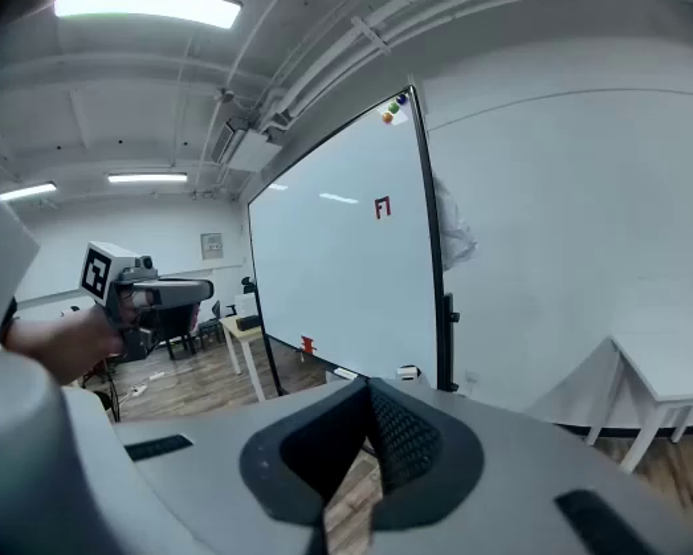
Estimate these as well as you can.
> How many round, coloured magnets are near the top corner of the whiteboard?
Three
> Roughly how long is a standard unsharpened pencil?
A standard unsharpened pencil is about 19 centimetres long.
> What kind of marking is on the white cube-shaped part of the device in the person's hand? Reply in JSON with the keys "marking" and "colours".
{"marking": "square fiducial-style tag", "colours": ["black", "white"]}
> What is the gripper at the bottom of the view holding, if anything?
The gripper isn't holding anything.
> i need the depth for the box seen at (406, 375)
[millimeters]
Roughly 488 millimetres.
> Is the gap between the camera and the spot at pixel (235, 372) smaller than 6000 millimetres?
Yes.
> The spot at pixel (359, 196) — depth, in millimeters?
Roughly 598 millimetres.
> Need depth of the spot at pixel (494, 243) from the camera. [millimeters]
Roughly 1005 millimetres.
